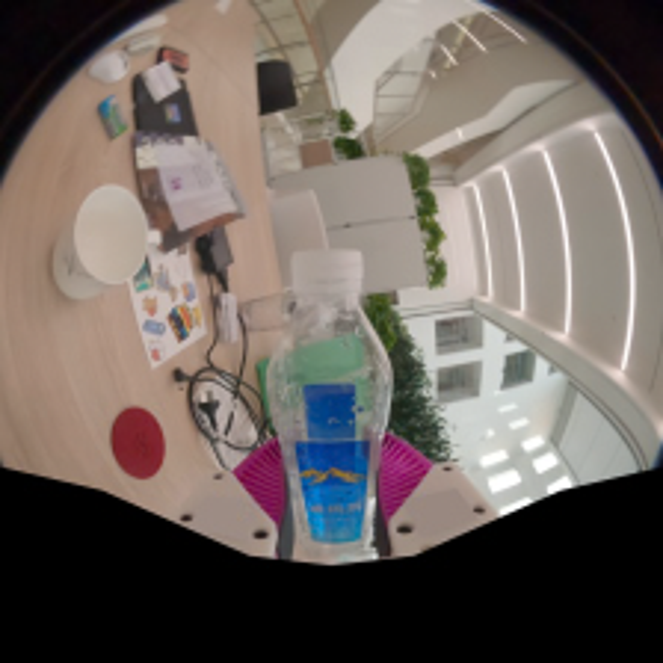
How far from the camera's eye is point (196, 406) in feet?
1.12

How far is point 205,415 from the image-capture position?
13.94 inches

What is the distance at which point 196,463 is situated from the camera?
0.31m

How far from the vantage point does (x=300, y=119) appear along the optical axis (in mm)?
2415

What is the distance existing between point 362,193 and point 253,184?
2128 mm

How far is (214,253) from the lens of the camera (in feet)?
1.36

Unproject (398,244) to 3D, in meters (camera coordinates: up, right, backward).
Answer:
(0.916, 0.693, -2.599)

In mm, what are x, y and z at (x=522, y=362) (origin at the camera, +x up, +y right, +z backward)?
(-760, 4423, -4801)

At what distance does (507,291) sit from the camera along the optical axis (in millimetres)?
5118

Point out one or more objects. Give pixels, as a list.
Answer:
- white round dish (108,232)
- table (63,356)
- clear plastic water bottle (330,386)

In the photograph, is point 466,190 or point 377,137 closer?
point 377,137

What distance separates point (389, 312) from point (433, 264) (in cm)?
75.9

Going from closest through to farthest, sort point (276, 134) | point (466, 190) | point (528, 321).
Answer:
point (276, 134) → point (528, 321) → point (466, 190)

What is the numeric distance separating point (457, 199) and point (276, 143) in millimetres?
5536

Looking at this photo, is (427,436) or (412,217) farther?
(427,436)

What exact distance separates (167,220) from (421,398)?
360.7 centimetres

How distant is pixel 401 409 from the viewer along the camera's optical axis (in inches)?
130.85

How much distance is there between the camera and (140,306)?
0.861 ft
